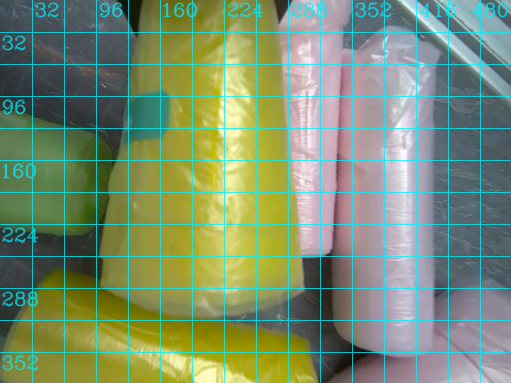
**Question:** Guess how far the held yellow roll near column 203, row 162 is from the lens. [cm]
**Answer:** 6.1 cm

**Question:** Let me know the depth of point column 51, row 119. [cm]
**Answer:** 14.8 cm

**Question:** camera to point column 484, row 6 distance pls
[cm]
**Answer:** 21.6 cm

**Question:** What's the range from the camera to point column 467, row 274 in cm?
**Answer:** 20.4 cm

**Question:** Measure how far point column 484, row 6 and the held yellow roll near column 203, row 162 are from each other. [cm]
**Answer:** 24.8 cm

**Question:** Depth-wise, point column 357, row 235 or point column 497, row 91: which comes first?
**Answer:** Point column 357, row 235

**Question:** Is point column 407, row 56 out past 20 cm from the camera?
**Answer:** No

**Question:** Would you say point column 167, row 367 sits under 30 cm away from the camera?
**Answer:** Yes

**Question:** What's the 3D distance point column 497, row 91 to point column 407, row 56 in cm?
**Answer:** 11.3 cm

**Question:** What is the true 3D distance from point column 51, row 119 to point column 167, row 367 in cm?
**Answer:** 13.7 cm

